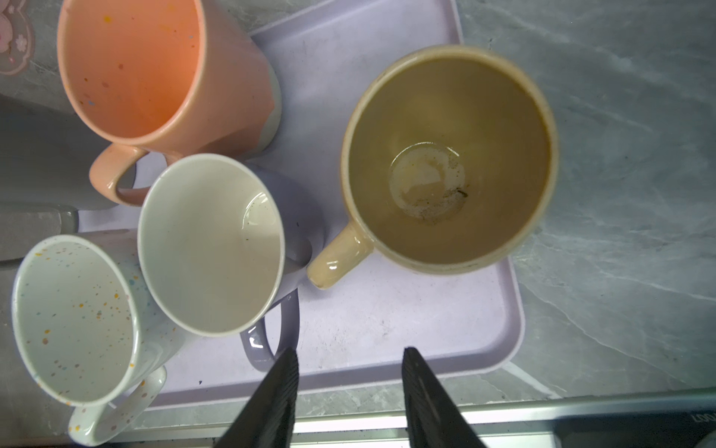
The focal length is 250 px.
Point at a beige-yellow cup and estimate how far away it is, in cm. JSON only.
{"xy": [449, 155], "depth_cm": 17.8}
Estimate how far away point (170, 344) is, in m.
0.15
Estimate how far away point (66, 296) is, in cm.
16.4
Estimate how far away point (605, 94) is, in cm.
16.7
